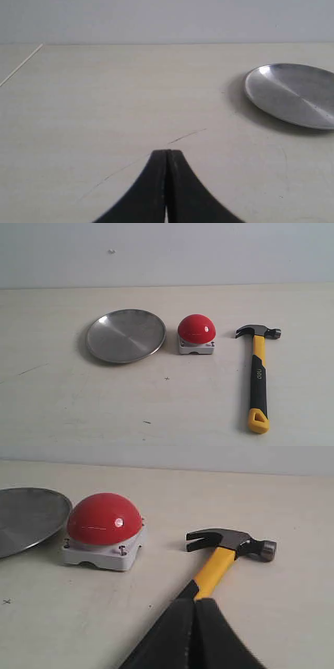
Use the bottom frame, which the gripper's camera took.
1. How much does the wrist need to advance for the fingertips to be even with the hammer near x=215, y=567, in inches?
About 10.1in along the axis.
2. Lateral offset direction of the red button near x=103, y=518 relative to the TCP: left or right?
I'd say left.
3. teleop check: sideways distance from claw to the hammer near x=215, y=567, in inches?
1.1in to the right to line up with the hammer near x=215, y=567.
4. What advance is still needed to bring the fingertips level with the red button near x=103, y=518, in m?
It's 0.307m.
